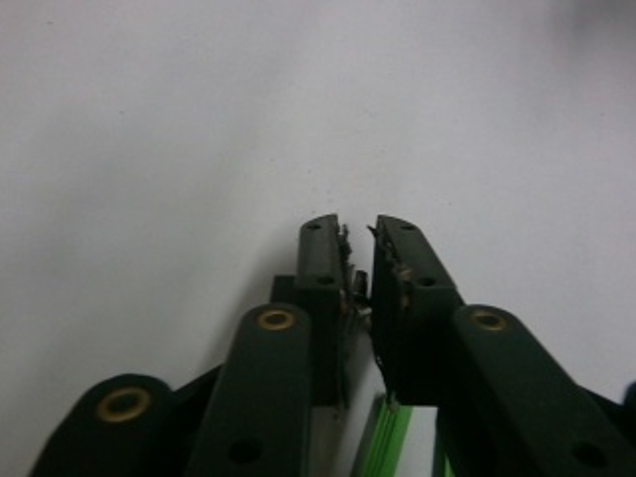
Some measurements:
Find the depth of pixel 130,114. (Unit: mm) Tell me briefly.
Answer: Approximately 121 mm.
Estimate the distance that separates pixel 326,98 and pixel 531,20. (Unit: mm) Tell me briefly.
Answer: The distance is about 105 mm.
depth of pixel 154,124
(Unit: mm) Tell me briefly.
Answer: Its depth is about 121 mm.
Compute the depth of pixel 36,378 in camera coordinates. (Unit: mm) Tell me briefly.
Answer: Around 88 mm.
When you look at this photo, can you tell me which of the two, pixel 531,20 or pixel 326,98, is positioned farther away from the camera that took it? Tell me briefly.
Answer: Pixel 531,20.
how far away is pixel 466,148 from the camera in this shot
(Unit: mm) Tell me briefly.
Answer: Its depth is about 139 mm.
